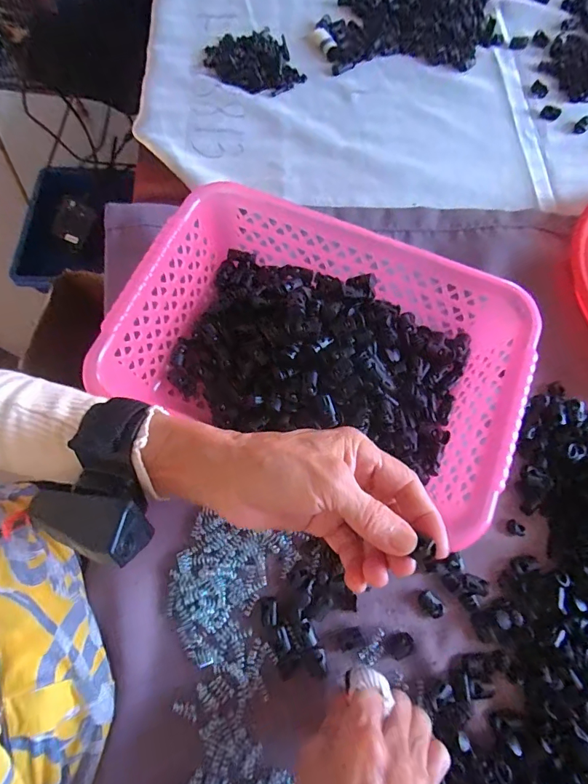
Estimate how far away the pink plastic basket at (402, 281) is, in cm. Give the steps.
Endpoints: (136, 266), (519, 432)
Physical span: about 35.2 cm
Span in the image = sqrt((519 - 136)^2 + (432 - 266)^2) = 417 px
Focal length: about 420 px
Depth = focal length * physical span / span in the image = 420 * 35.2 / 417 = 35.5 cm
